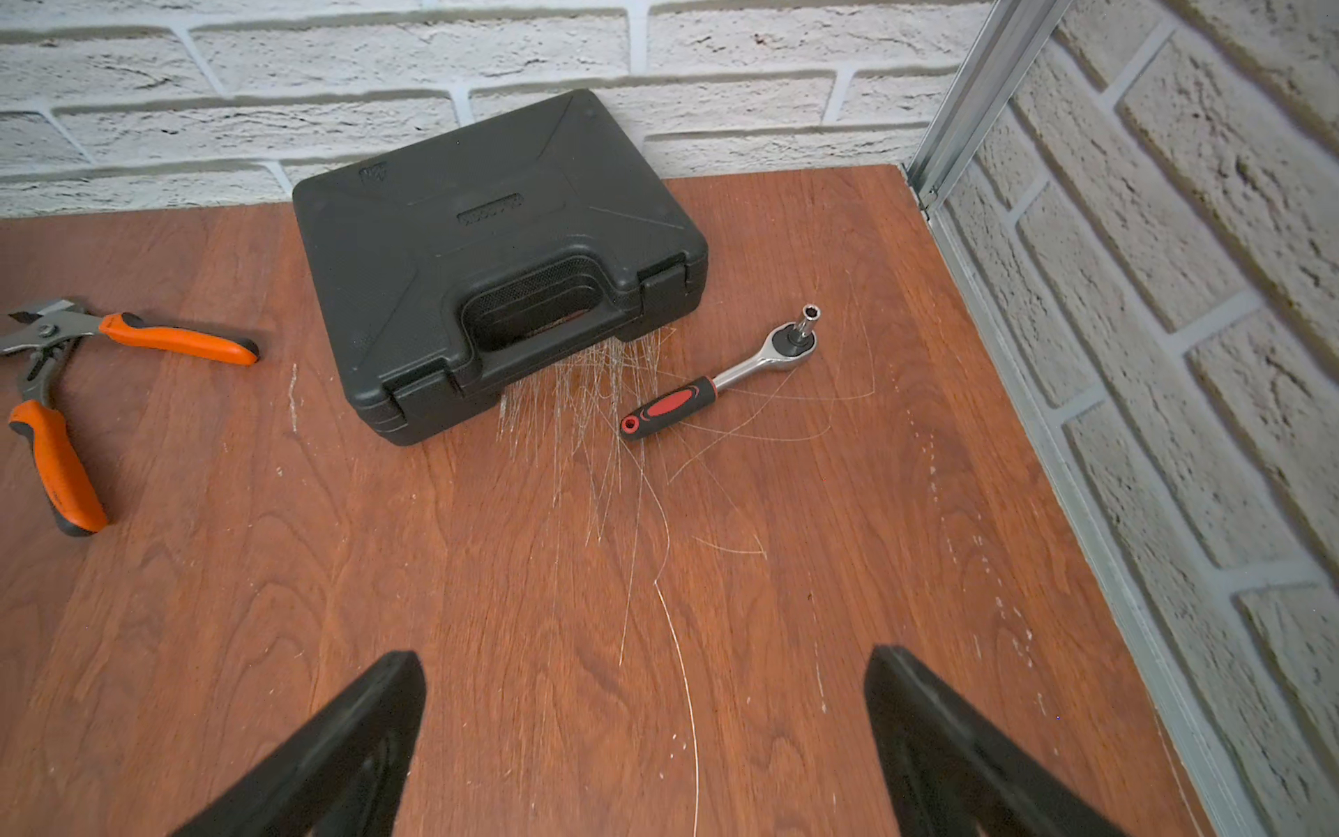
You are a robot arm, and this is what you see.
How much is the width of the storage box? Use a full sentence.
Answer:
The storage box has a width of 231 mm.
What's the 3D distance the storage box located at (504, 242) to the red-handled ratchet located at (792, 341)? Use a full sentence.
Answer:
The distance from the storage box located at (504, 242) to the red-handled ratchet located at (792, 341) is 203 mm.
